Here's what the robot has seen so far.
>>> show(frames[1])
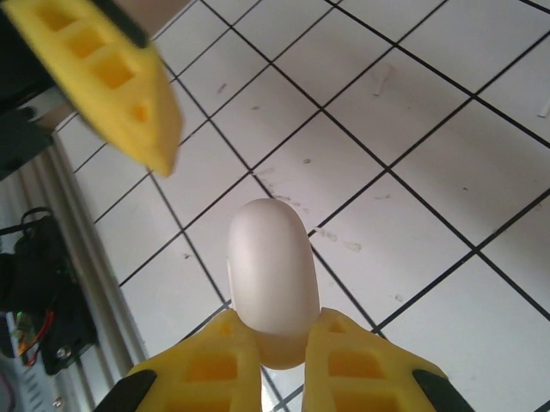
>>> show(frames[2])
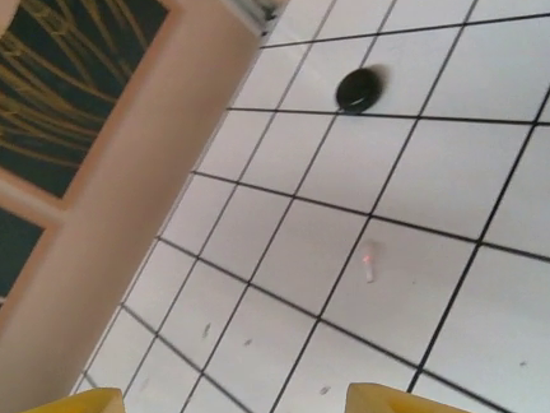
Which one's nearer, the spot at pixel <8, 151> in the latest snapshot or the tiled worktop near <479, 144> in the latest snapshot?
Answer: the tiled worktop near <479, 144> in the latest snapshot
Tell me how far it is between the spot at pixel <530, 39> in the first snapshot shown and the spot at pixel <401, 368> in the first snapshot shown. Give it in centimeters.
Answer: approximately 36.2 centimeters
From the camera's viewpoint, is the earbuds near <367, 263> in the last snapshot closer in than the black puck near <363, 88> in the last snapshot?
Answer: yes
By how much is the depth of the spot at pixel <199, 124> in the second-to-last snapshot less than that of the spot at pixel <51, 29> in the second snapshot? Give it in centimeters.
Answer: 19.6 centimeters
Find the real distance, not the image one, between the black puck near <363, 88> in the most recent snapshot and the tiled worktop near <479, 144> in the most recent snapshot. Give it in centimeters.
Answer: approximately 14.0 centimeters
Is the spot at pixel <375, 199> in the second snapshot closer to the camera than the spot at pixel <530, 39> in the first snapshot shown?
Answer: no
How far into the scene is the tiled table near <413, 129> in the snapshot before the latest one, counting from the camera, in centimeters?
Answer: approximately 31.5 centimeters
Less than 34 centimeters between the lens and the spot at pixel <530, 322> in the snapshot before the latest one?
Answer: yes
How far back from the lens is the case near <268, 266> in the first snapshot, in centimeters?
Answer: approximately 7.9 centimeters
